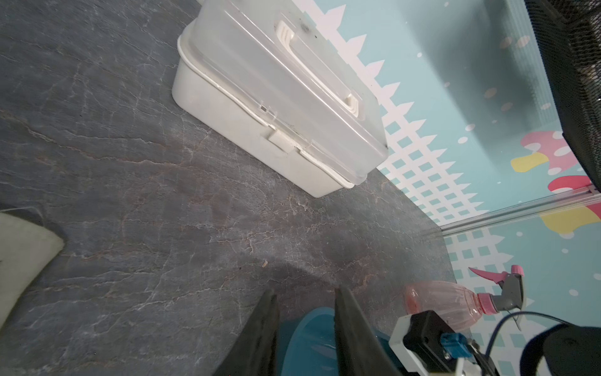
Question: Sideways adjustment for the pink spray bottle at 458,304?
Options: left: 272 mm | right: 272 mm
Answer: right: 272 mm

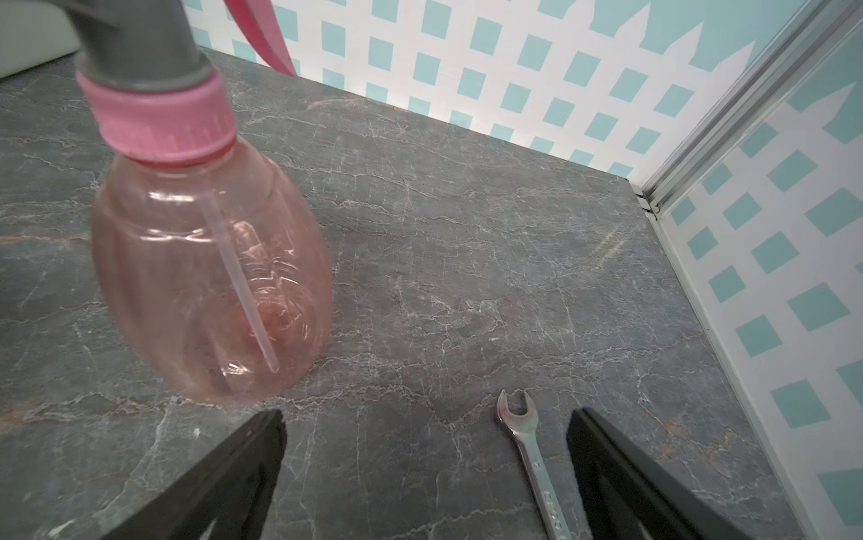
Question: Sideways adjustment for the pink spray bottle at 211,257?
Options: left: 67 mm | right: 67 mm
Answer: left: 67 mm

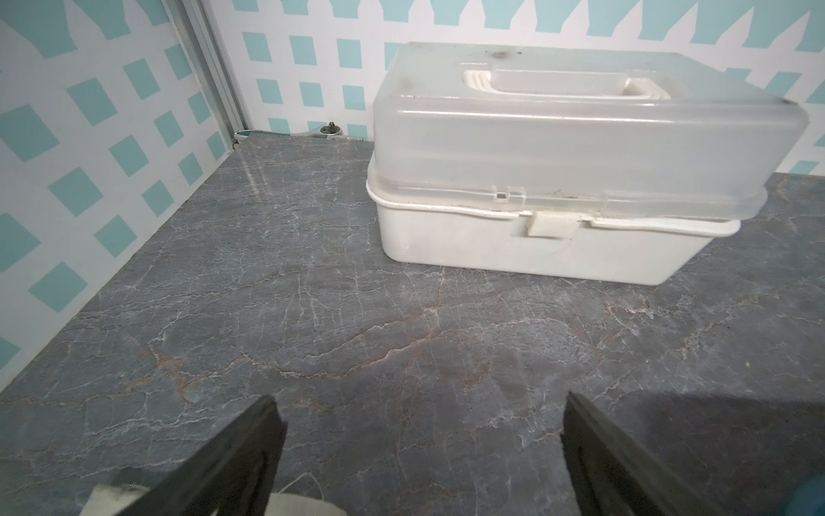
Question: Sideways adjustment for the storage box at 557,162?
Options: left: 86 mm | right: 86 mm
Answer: right: 86 mm

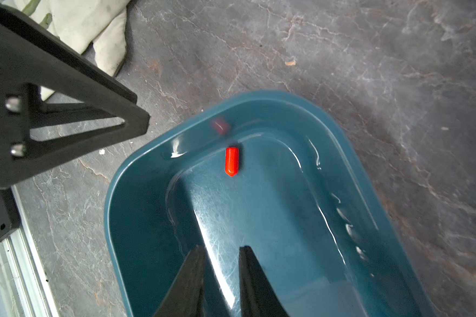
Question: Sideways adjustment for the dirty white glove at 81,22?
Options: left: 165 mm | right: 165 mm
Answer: left: 165 mm

